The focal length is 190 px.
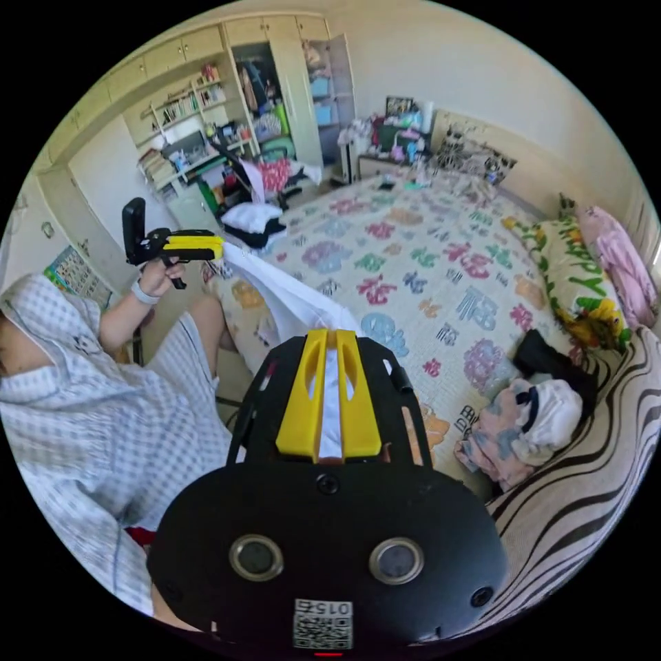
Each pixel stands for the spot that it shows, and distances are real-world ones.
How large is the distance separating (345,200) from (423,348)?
99.0cm

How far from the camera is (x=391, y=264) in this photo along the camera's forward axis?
2.199 feet

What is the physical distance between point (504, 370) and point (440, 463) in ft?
1.09

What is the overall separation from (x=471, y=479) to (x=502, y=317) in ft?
1.71

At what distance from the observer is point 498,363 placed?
1.467 feet

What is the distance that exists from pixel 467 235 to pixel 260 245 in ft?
3.21

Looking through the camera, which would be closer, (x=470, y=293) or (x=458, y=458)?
(x=458, y=458)

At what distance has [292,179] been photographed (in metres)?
1.17

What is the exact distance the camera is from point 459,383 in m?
0.45

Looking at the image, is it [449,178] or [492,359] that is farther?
[449,178]

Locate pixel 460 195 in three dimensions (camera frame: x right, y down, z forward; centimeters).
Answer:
(86.5, -94.6, 92.1)

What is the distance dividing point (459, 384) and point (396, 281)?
0.39 m

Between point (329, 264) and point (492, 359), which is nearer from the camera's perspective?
point (492, 359)

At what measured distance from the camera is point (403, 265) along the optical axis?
26.03 inches

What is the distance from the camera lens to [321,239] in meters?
0.79

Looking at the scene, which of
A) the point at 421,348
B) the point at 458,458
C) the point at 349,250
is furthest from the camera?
the point at 349,250

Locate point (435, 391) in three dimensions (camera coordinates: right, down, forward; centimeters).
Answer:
(27.0, 14.2, 45.3)

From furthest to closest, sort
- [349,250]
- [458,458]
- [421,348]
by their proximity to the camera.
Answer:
[349,250] > [421,348] > [458,458]

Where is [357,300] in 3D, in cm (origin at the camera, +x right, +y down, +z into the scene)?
(7.8, -11.5, 60.6)

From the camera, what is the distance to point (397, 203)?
921mm

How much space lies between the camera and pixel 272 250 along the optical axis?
0.79 meters

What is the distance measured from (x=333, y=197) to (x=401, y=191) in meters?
0.45

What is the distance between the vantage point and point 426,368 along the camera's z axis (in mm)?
483
